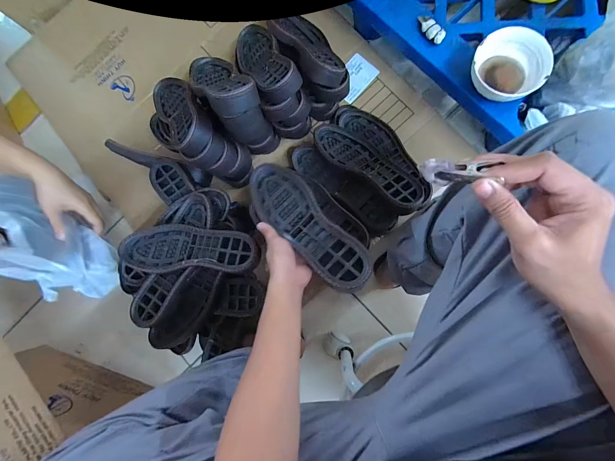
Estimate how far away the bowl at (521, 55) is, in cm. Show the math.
Opposite edges: (471, 63), (553, 63)
Actual size ~ 14.0 cm
Size in the image = 553 - 471 = 82 px
Focal length ~ 290 px
Depth = focal length * actual size / size in the image = 290 * 14.0 / 82 = 49.5 cm
